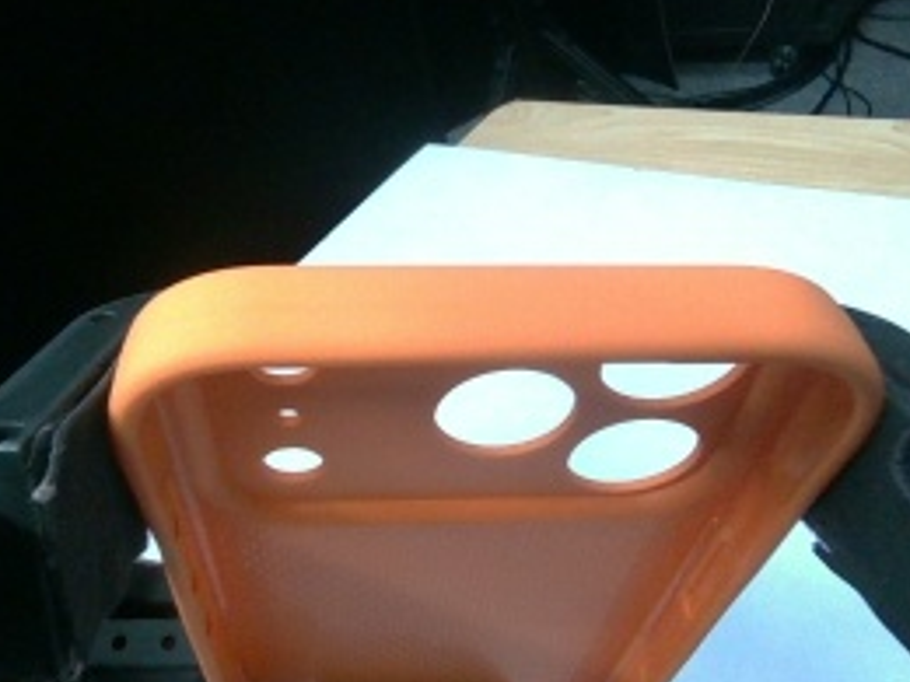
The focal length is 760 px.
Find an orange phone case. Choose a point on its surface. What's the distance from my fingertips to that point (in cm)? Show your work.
Where the fingertips would meet: pixel (454, 340), depth: about 11.2 cm
Orange phone case: pixel (414, 561), depth: about 9.9 cm
Forward = object depth - fingertip depth = 9.9 - 11.2 = -1.3 cm
Right of the fingertips: about -0.6 cm
Down from the fingertips: about 2.8 cm
Straight-line distance = sqrt(forward^2 + right^2 + down^2) = sqrt((-1.3)^2 + (-0.6)^2 + 2.8^2) = 3.1 cm
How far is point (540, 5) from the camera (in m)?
1.51
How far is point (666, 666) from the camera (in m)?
0.12
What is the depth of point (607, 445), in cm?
34.5
